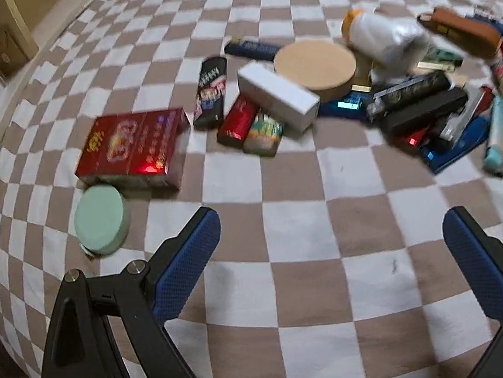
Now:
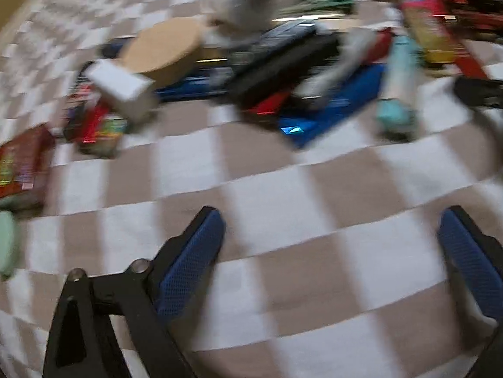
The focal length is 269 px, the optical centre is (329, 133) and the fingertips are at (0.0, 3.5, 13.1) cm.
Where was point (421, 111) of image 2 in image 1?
out of view
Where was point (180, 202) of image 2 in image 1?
[349, 204]
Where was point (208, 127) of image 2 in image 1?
[363, 145]
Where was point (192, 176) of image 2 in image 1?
[356, 184]
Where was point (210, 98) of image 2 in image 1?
[359, 120]
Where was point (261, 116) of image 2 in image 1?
[410, 145]
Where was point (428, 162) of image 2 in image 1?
out of view
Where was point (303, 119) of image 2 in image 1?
[437, 152]
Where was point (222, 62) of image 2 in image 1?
[367, 91]
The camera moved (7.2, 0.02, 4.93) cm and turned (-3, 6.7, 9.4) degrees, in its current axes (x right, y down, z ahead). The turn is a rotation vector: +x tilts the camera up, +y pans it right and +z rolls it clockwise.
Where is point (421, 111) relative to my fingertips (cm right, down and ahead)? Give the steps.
Same point in image 1: out of view, so can't triangulate
Depth ≈ 15.7 cm
Right of the camera ≈ 5.6 cm
Down from the camera ≈ -1.3 cm
Offset = (right, down, depth) - fingertips = (5.6, -1.3, 15.7) - (0.0, 3.5, 13.1) = (5.6, -4.8, 2.6) cm
Between the fingers? no
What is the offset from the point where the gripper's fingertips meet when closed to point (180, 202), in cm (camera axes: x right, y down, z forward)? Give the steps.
Same point in image 1: (349, 204)
Lens distortion: too large to triangulate
Depth ≈ 11.4 cm
Right of the camera ≈ -7.3 cm
Down from the camera ≈ 3.4 cm
Offset = (right, down, depth) - fingertips = (-7.3, 3.4, 11.4) - (0.0, 3.5, 13.1) = (-7.3, -0.1, -1.7) cm
Between the fingers? no
